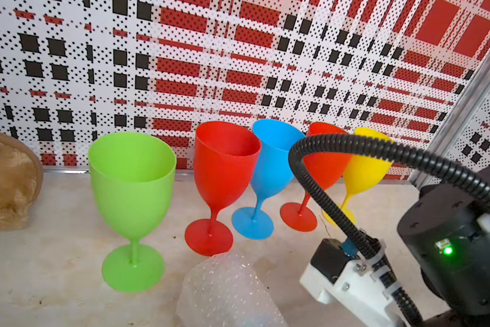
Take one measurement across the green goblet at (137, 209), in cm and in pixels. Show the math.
True size ≈ 18.6 cm
Edges: (129, 132), (147, 288)
Size in pixels = √((147 − 129)² + (288 − 132)²) = 157 px
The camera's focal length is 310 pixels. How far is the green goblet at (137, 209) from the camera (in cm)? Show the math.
Distance = focal length × true size / size in pixels = 310 × 18.6 / 157 = 36.7 cm
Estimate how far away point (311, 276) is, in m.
0.254
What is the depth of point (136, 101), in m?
0.526
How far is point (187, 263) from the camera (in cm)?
44.8
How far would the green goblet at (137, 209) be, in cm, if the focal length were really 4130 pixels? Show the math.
Distance = focal length × true size / size in pixels = 4130 × 18.6 / 157 = 489.3 cm
